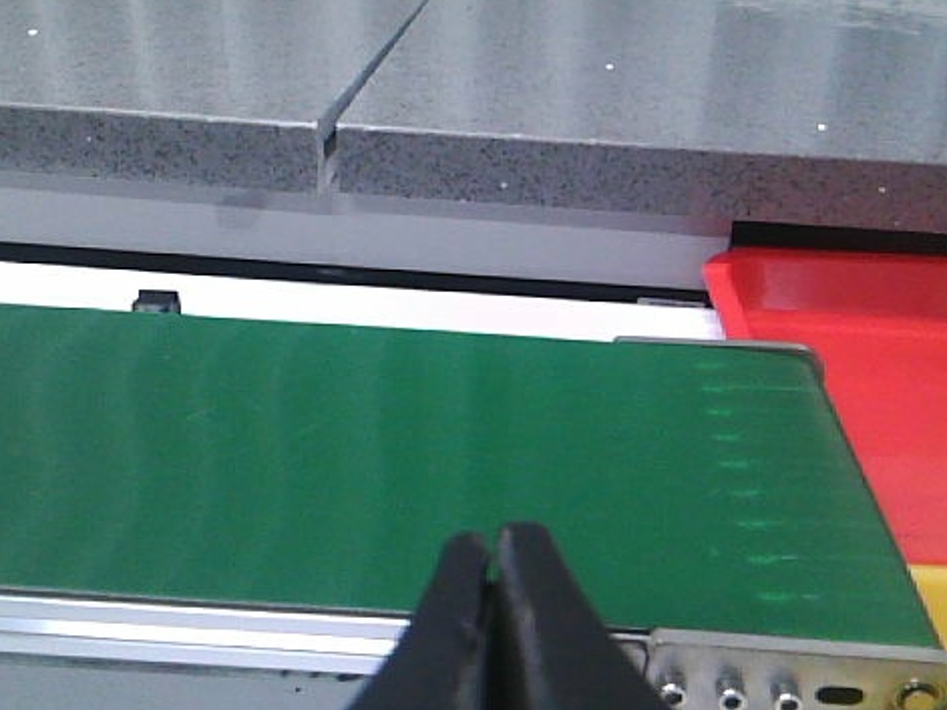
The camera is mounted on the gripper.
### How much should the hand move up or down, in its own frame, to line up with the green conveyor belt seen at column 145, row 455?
Down by 2.8 in

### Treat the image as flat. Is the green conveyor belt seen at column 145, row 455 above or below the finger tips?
Above

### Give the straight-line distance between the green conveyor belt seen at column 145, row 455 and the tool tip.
Around 8.6 in

